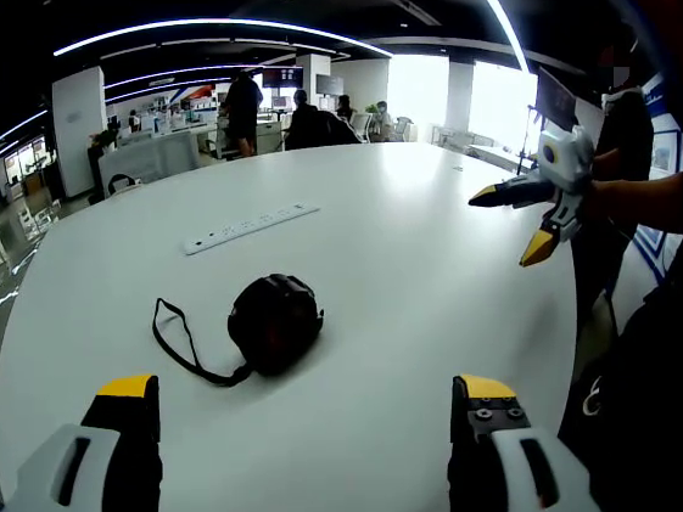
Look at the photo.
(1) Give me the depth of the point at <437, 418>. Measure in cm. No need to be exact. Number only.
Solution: 20
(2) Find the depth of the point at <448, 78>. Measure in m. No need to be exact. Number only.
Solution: 4.31
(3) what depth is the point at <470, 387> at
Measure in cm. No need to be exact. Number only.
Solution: 9
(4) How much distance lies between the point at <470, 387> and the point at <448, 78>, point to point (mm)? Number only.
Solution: 6269
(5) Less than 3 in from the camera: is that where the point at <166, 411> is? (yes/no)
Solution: no
